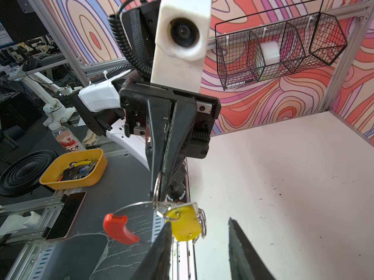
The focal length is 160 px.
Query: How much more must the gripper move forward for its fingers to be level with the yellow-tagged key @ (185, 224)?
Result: 1.8 cm
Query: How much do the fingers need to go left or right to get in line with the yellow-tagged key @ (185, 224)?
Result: Left by 0.8 cm
